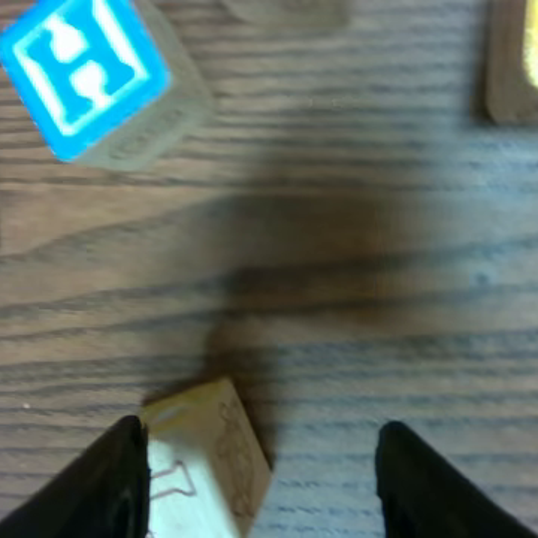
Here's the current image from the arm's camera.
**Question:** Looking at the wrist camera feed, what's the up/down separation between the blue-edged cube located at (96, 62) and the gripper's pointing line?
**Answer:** up by 0.068 m

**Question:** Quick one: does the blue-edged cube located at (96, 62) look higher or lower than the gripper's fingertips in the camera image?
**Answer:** higher

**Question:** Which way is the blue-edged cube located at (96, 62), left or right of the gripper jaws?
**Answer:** left

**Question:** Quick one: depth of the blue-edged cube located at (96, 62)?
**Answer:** 0.096 m

